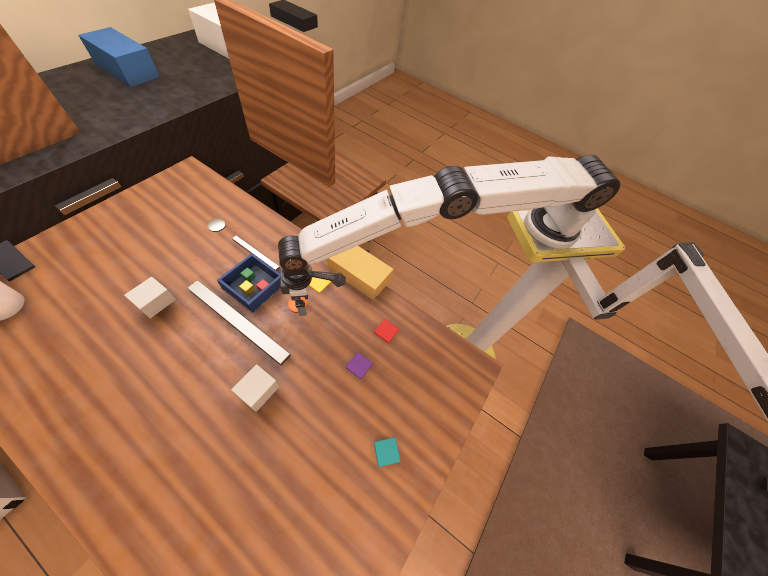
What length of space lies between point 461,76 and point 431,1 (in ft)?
2.118

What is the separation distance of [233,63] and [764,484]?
234.6 cm

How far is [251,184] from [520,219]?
4.377ft

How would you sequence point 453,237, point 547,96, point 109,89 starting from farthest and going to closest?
point 547,96 → point 453,237 → point 109,89

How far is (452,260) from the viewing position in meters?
2.021

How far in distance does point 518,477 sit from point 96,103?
2227 mm

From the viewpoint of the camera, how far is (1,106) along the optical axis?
0.843 meters

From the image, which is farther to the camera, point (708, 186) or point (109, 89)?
point (708, 186)

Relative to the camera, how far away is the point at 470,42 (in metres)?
2.787

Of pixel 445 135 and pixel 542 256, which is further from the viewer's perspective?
pixel 445 135

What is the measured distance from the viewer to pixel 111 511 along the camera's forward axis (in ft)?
1.905

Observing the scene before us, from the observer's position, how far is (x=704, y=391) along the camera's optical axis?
1.740 metres

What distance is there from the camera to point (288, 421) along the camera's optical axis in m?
0.697

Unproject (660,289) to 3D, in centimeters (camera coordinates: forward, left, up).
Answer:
(210.6, -187.9, -1.0)

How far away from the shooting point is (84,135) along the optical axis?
1007 mm

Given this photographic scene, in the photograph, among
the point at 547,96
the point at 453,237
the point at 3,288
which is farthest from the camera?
the point at 547,96

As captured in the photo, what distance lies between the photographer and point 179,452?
642 millimetres

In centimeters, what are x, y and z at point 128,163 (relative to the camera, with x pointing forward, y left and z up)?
(106.8, 88.0, 42.9)

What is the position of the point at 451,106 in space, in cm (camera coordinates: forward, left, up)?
(305.4, -66.5, 178.8)

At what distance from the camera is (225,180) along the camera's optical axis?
1.067 meters

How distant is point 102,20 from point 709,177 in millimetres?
3976

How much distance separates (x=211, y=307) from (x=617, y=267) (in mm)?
2494

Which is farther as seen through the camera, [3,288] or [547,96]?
[547,96]
